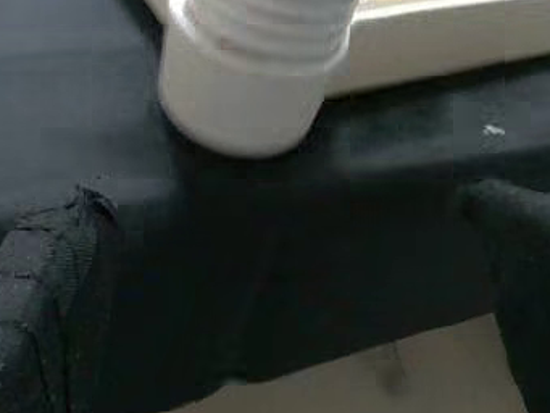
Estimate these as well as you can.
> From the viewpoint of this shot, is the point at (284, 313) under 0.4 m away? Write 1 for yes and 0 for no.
1
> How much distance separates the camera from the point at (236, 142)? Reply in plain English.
Roughly 0.202 m.
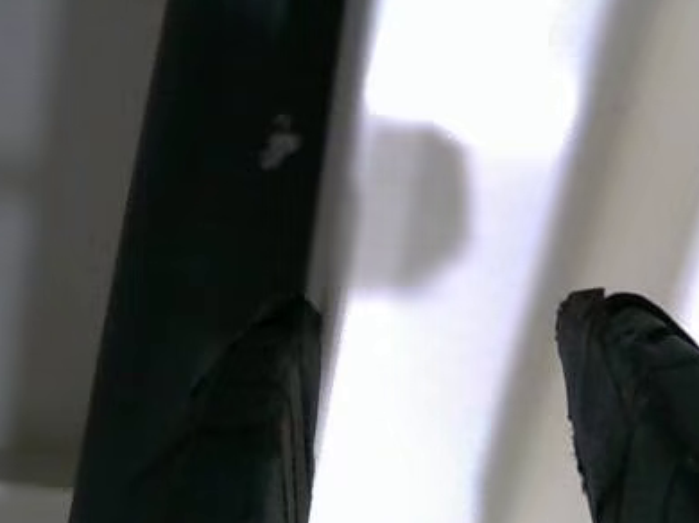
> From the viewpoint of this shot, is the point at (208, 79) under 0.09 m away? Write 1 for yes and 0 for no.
0
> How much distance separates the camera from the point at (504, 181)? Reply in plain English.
Roughly 0.166 m.
